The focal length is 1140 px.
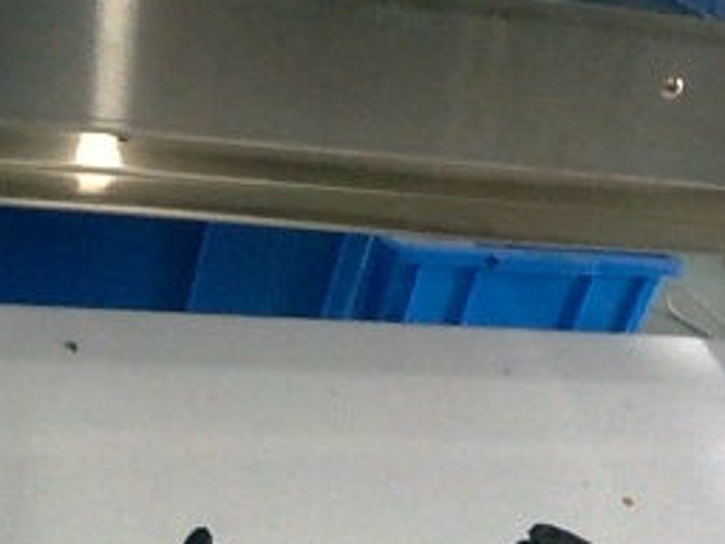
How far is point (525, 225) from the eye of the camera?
0.482 m

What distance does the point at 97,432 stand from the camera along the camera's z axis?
0.442 meters

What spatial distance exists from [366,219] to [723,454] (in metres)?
0.223

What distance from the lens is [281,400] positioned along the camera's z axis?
48.8 centimetres

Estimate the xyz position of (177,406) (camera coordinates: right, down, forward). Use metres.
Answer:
(-0.079, 0.056, 0.467)

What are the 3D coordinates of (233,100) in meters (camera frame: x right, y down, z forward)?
(-0.048, -0.062, 0.408)

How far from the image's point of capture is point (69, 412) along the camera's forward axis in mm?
446

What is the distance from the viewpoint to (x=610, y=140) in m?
0.470

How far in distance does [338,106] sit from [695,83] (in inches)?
5.87

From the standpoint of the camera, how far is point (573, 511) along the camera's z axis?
1.608 feet

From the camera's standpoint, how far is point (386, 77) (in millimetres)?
420

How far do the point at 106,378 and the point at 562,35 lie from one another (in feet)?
0.748

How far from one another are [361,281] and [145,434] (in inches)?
16.37

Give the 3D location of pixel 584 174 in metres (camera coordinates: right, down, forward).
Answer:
(0.090, -0.040, 0.477)

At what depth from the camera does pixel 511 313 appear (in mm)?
1268

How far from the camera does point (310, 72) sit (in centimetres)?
40.9

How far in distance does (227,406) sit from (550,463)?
0.147 m
